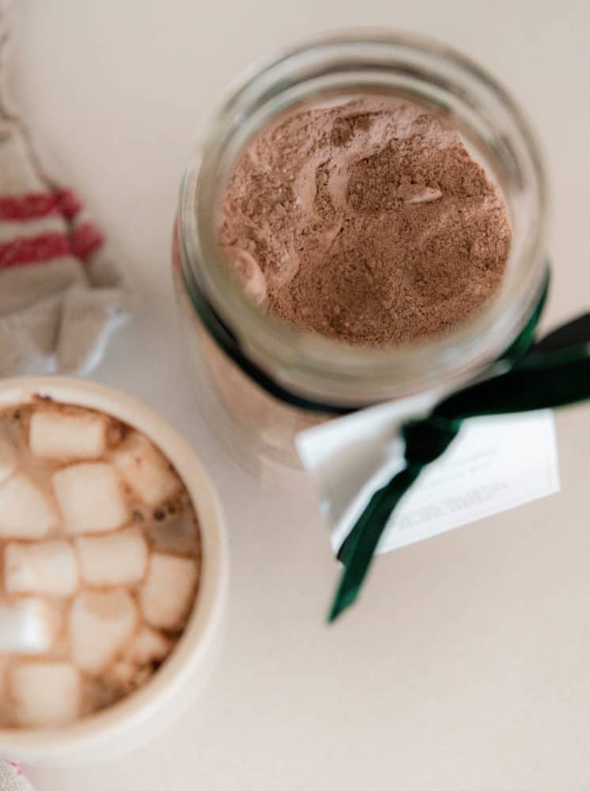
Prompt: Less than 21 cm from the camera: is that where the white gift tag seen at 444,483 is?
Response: no

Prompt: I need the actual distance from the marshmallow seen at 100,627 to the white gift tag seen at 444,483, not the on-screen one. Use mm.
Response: 95 mm

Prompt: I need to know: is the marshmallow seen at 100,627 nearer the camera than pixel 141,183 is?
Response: yes

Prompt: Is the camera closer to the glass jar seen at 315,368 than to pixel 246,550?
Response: yes

